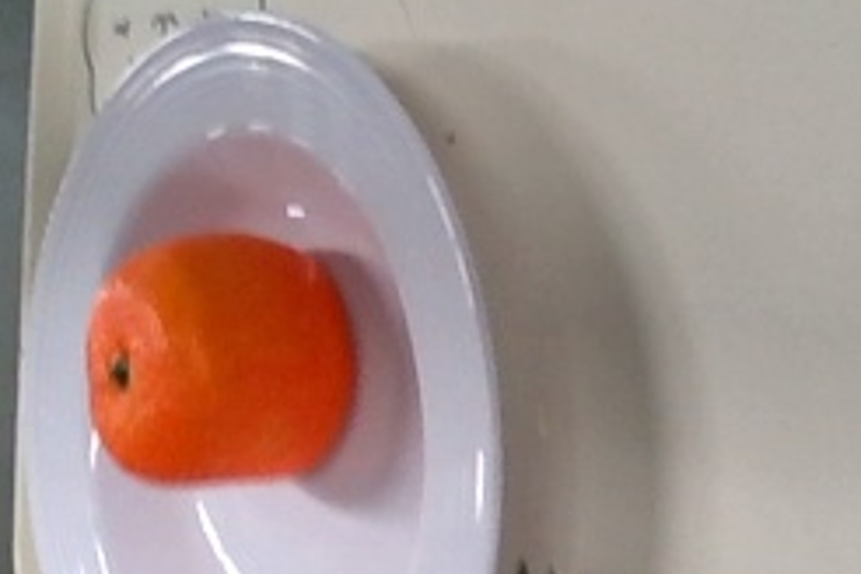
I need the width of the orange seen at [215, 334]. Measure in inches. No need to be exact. The orange seen at [215, 334] has a width of 3 inches.
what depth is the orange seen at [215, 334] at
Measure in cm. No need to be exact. Relative to the camera, the orange seen at [215, 334] sits at a depth of 33 centimetres.
